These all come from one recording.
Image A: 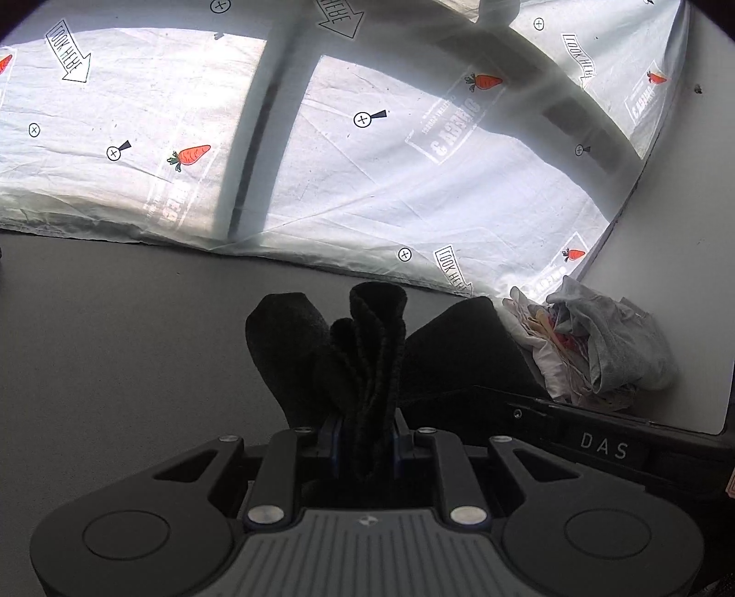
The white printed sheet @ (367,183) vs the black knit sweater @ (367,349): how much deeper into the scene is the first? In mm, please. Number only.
383

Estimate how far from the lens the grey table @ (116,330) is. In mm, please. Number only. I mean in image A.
316

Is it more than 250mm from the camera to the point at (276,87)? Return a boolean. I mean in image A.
True

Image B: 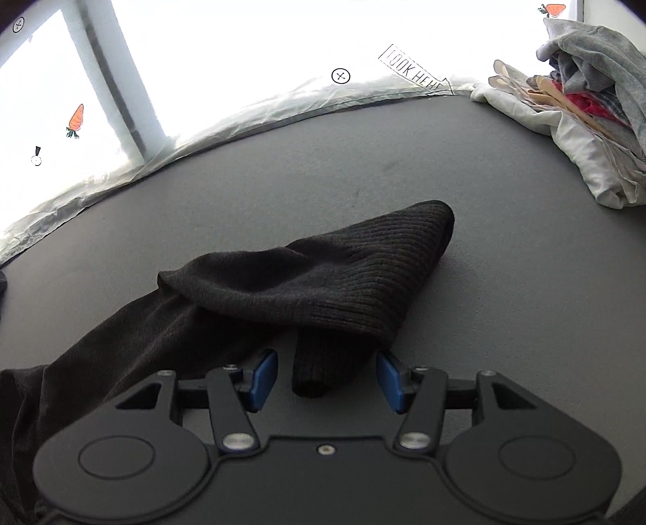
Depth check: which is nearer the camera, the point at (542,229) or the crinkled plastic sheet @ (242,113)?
point at (542,229)

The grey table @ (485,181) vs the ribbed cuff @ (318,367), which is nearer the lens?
ribbed cuff

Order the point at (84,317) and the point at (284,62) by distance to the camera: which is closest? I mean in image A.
point at (84,317)

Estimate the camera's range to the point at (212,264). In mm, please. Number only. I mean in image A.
487

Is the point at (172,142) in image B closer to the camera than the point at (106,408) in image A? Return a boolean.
False

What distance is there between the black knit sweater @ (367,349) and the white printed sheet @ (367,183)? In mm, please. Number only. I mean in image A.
461

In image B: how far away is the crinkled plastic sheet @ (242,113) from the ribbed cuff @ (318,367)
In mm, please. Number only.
409

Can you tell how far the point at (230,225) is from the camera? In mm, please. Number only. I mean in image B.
272

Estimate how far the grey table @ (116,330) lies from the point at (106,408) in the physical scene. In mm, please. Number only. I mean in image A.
111

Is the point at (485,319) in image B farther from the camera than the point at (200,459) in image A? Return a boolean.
True

